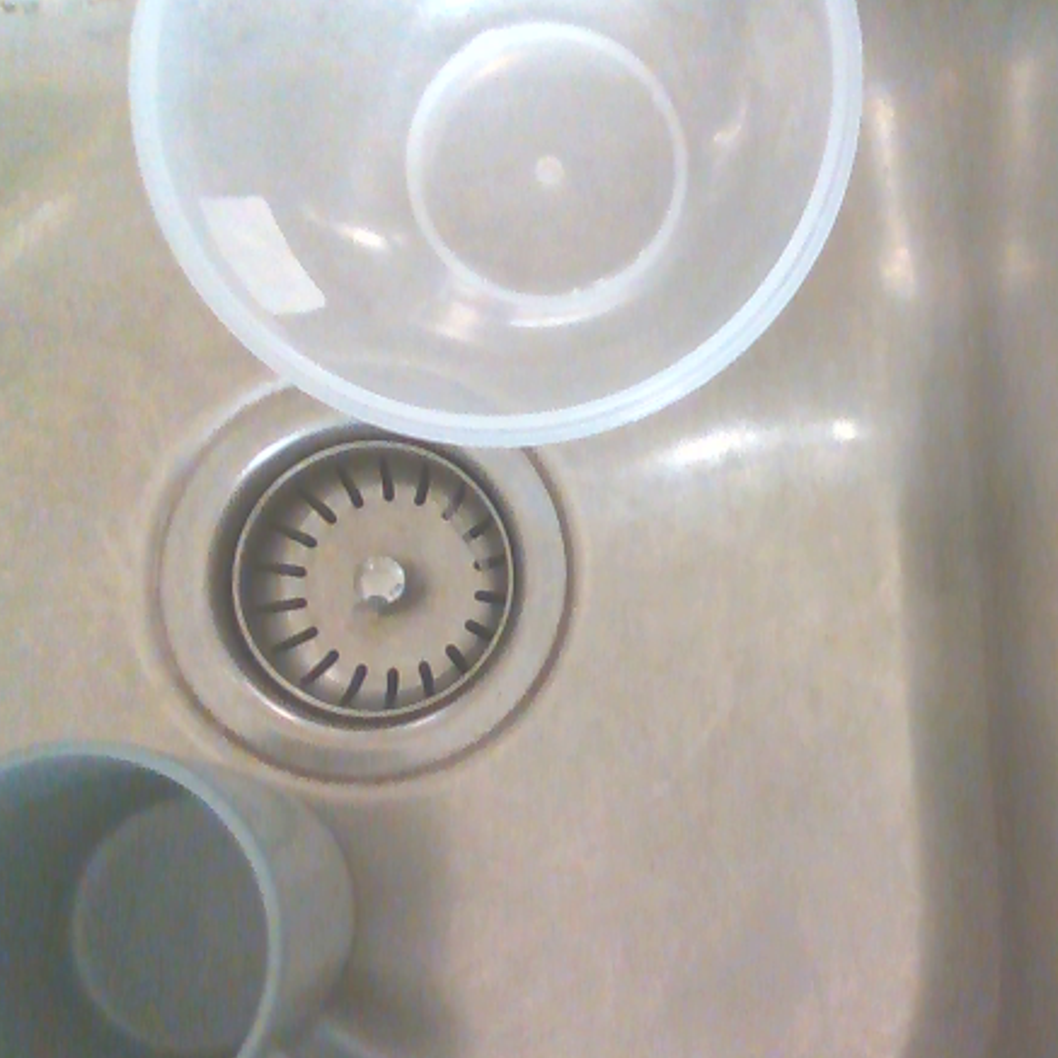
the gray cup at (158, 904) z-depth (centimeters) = 39.7
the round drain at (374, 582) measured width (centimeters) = 7.9
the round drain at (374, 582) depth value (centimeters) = 41.4
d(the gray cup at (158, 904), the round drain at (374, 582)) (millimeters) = 102
